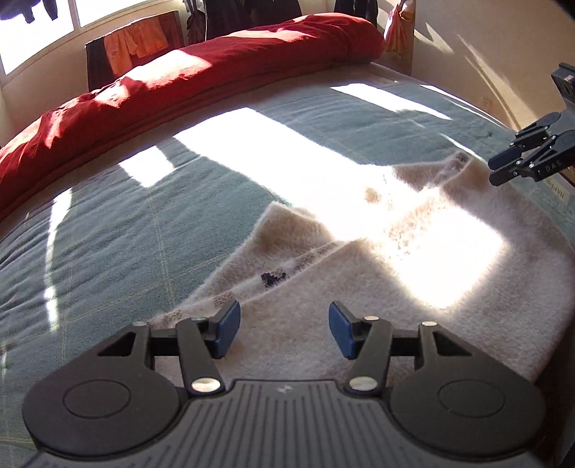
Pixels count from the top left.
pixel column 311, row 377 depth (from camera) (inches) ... 6.7
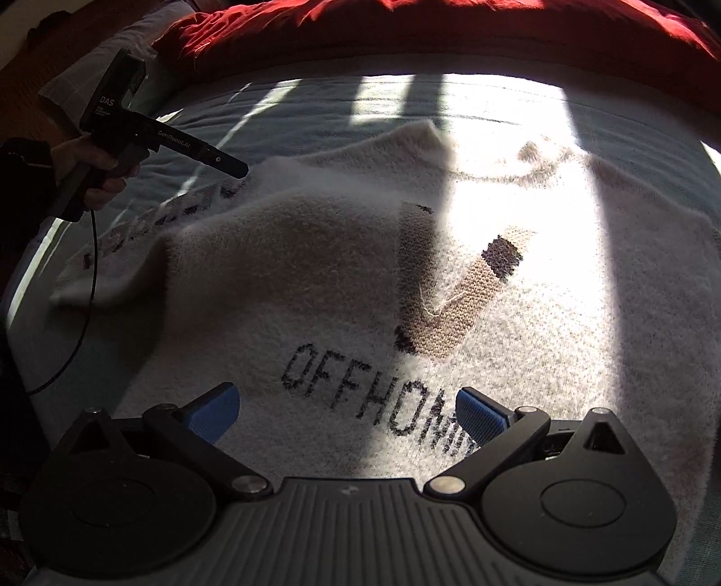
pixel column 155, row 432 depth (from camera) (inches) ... 2.9
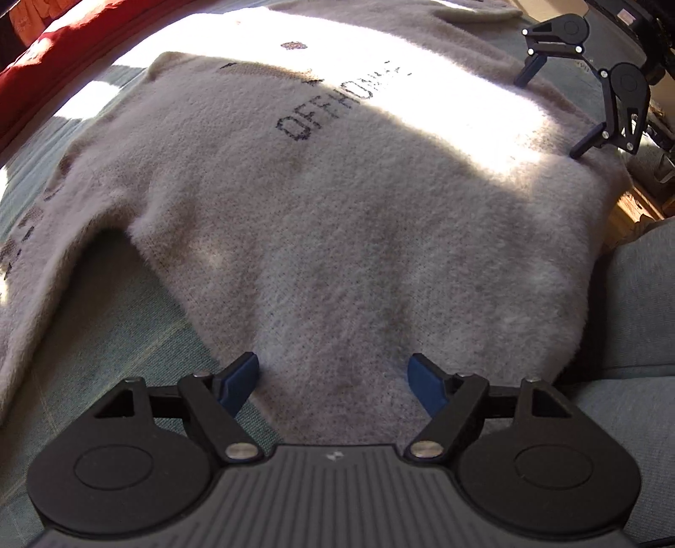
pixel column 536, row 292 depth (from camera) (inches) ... 6.8
